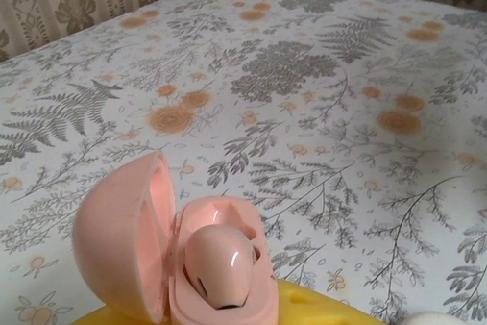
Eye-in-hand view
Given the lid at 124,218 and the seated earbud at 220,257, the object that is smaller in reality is the seated earbud.
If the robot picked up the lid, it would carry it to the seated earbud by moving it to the right in the frame.
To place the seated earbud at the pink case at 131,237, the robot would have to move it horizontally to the left in the image.
